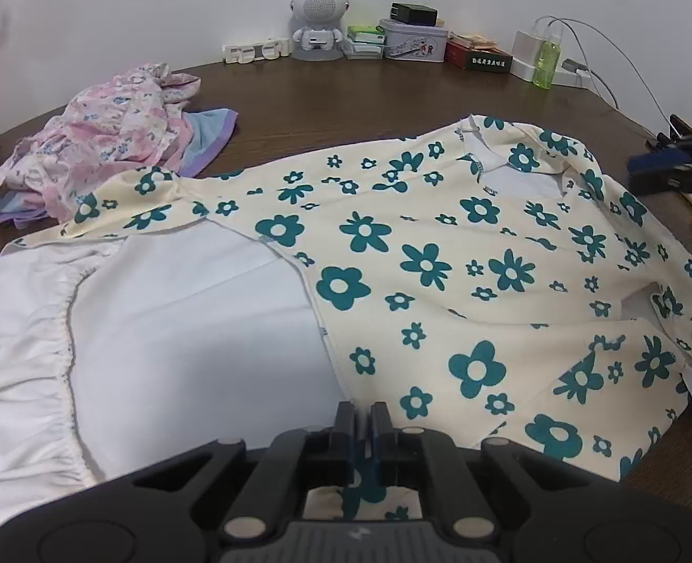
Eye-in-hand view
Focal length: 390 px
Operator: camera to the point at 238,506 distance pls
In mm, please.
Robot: Its depth is about 61 mm.
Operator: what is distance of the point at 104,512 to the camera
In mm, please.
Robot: Depth: 51 mm.
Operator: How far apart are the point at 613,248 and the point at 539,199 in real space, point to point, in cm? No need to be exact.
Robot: Straight line: 7 cm.
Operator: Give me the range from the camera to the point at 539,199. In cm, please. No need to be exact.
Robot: Approximately 29 cm.
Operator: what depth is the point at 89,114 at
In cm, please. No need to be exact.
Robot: Around 25 cm.
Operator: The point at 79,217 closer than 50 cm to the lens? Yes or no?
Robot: Yes
